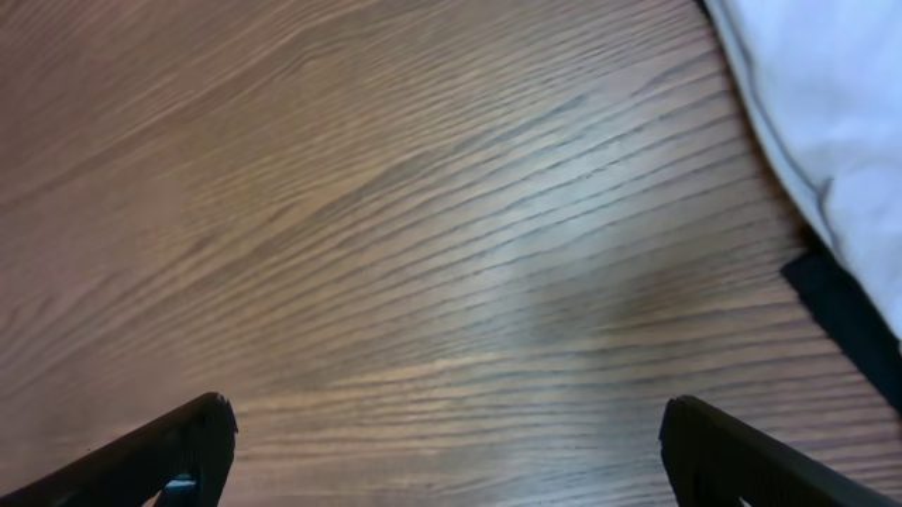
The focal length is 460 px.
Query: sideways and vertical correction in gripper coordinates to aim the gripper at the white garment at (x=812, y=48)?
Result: Right by 13.6 centimeters; up by 7.0 centimeters
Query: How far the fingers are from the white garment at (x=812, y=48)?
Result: 19.1 centimeters
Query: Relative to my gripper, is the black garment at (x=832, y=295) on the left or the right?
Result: Right
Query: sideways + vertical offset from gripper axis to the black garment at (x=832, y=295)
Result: Right by 16.4 centimeters; down by 2.6 centimeters
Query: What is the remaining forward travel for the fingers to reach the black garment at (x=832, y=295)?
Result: 9.8 centimeters
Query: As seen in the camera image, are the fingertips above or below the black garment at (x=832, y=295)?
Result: Below
